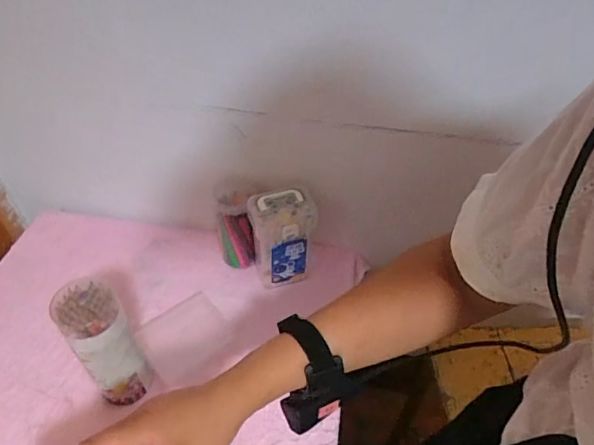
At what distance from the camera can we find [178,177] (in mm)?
856

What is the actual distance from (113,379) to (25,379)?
0.177 metres

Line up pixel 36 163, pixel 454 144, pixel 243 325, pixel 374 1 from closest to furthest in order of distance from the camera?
pixel 374 1 < pixel 454 144 < pixel 243 325 < pixel 36 163

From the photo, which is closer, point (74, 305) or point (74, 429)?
point (74, 305)

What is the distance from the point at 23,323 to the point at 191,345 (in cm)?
26.0

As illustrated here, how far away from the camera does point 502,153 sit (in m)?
0.596

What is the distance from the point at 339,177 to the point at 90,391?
458 mm

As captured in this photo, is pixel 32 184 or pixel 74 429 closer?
pixel 74 429

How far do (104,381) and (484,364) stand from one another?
516mm

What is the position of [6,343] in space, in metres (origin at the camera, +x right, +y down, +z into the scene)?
(-0.419, 0.175, 0.640)

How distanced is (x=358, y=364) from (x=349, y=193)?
1.162 ft

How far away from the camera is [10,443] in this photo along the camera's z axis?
551 millimetres

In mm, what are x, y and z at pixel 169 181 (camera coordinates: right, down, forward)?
(-243, -79, 863)

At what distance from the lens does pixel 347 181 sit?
0.712m

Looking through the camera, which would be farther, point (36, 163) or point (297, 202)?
point (36, 163)

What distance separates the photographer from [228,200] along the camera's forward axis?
2.341ft

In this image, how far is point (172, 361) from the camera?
60.7 centimetres

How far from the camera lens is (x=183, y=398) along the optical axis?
1.254 ft

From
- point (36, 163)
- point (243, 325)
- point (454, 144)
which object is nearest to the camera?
point (454, 144)

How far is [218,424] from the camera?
0.374 metres

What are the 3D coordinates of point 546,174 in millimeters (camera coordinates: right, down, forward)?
(157, -30, 293)

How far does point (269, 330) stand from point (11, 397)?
355 mm

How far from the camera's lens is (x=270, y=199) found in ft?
2.097
